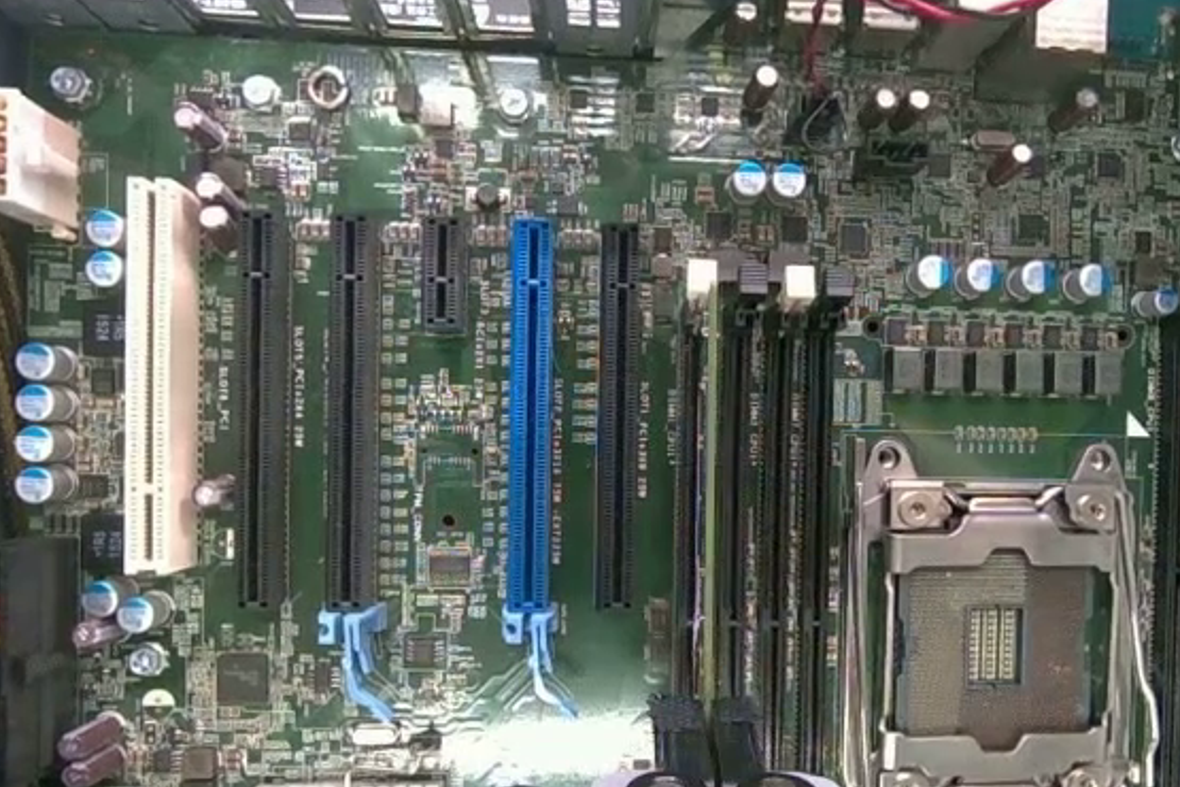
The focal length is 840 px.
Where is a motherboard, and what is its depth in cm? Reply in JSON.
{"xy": [509, 405], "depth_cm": 19.9}
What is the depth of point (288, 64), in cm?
19.4
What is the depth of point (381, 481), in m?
0.198
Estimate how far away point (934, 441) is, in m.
0.209
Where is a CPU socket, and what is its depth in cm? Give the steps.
Position in the image: (996, 681)
Endpoints: (845, 637), (1141, 644)
Apparent size = √((1141 − 845)² + (644 − 637)²) = 296 px
True size ≈ 7.7 cm
Depth = focal length × true size ÷ apparent size = 840 × 7.7 ÷ 296 = 21.9 cm
